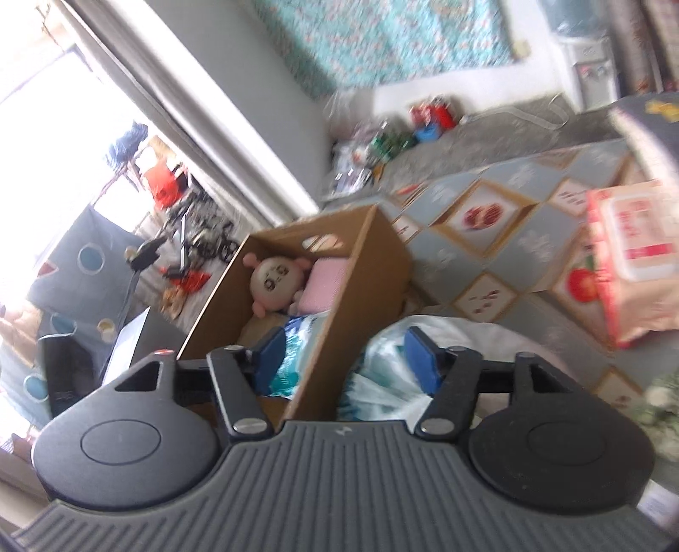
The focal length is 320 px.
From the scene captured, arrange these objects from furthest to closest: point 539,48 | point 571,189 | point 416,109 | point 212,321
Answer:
point 416,109, point 539,48, point 212,321, point 571,189

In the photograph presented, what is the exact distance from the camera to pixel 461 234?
18.41 inches

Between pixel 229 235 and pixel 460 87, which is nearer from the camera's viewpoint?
pixel 460 87

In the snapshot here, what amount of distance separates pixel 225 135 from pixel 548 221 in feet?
5.298

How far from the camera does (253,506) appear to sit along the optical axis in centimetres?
3.9

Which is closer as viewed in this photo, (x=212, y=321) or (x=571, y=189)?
(x=571, y=189)

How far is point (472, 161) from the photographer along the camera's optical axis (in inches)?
52.84

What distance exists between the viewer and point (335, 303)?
33.5cm

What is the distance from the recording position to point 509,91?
55.45 inches

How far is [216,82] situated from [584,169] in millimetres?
1538

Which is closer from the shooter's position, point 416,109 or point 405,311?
point 405,311

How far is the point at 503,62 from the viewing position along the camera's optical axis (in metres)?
1.272

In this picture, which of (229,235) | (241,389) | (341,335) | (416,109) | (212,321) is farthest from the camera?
(229,235)

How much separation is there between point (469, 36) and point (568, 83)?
555 millimetres

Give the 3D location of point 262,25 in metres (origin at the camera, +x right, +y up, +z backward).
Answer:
(-0.490, 1.414, -1.483)

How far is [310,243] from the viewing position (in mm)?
549

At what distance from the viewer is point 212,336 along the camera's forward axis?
1.677 feet

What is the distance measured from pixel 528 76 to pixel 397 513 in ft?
6.194

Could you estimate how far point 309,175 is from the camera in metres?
1.777

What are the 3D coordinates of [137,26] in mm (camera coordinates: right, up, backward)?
(-1057, 1196, -1020)

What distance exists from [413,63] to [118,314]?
8.671 feet

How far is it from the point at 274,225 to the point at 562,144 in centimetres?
164.6

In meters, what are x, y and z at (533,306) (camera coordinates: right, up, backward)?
(0.224, -0.054, -0.327)
